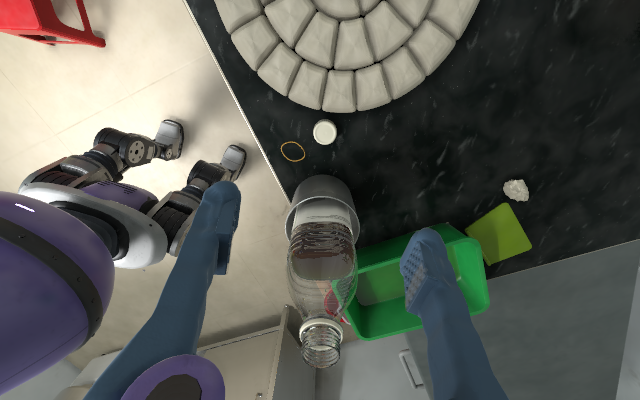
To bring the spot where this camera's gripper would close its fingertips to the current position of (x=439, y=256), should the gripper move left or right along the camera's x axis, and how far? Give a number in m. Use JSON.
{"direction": "right", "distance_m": 0.054}

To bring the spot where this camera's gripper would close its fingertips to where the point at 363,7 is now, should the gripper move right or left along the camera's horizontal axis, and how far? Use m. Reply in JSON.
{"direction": "right", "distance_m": 0.050}

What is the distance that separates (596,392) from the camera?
864 mm

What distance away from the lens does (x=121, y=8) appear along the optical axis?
41.69 inches

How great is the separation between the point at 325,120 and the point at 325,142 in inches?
1.27

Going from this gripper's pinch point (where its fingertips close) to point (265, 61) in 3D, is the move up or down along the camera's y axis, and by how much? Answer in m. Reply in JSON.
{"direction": "up", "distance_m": 0.199}

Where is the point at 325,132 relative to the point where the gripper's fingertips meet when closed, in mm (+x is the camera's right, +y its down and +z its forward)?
(5, -117, 237)

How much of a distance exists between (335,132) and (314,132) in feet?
0.104

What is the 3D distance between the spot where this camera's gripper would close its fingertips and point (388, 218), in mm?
344

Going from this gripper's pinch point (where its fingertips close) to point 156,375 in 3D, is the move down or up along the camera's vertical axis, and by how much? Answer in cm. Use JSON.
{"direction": "down", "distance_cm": 1.9}

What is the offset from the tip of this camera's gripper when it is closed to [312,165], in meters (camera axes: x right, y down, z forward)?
(-0.016, -0.073, 0.278)

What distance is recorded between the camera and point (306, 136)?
39.3cm

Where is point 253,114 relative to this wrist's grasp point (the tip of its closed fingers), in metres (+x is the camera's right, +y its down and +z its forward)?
(-0.105, -0.147, 0.244)

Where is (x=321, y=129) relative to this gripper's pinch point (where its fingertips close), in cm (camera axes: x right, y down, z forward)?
(-0.1, -12.1, 23.5)

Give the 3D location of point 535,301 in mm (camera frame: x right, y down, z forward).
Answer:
(596, 281, 682)

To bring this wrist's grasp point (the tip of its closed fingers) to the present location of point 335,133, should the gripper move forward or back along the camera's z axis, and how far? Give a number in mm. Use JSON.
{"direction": "forward", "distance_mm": 237}

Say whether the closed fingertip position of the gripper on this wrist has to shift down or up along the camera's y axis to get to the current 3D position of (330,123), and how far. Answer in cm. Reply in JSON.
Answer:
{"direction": "up", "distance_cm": 12.9}

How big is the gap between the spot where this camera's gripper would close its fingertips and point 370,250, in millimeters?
347

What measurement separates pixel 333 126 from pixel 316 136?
29 millimetres

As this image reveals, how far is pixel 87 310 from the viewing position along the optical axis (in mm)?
464
